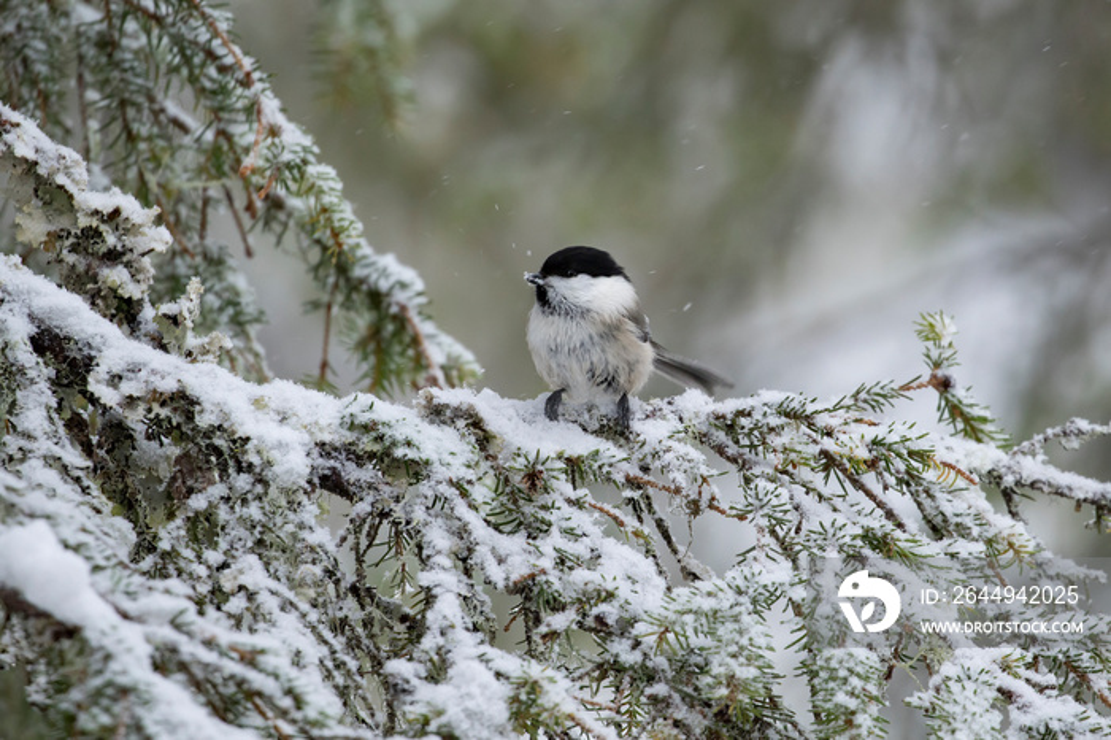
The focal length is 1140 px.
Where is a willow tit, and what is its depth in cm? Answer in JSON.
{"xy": [597, 334], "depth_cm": 43.2}
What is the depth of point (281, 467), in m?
0.264
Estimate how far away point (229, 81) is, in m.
0.359
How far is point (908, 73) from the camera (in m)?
0.625
